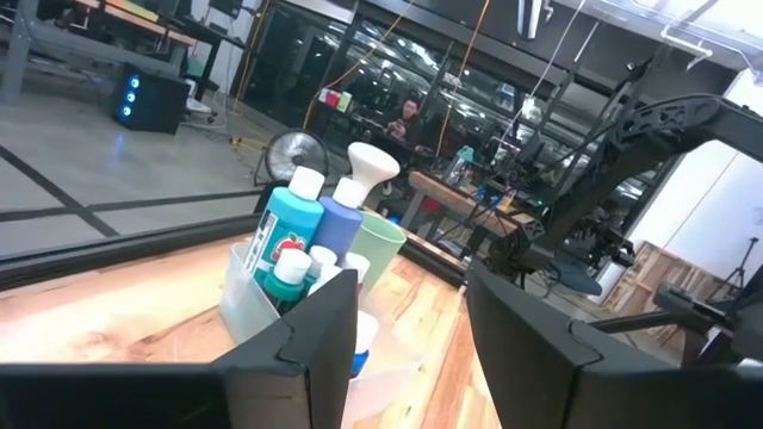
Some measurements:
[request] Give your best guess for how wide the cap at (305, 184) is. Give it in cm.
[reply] approximately 2.6 centimeters
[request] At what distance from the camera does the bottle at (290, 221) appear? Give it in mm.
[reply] approximately 337 millimeters
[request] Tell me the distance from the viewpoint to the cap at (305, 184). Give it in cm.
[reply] approximately 34.2 centimeters
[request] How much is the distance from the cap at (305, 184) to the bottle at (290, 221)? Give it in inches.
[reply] approximately 1.4 inches
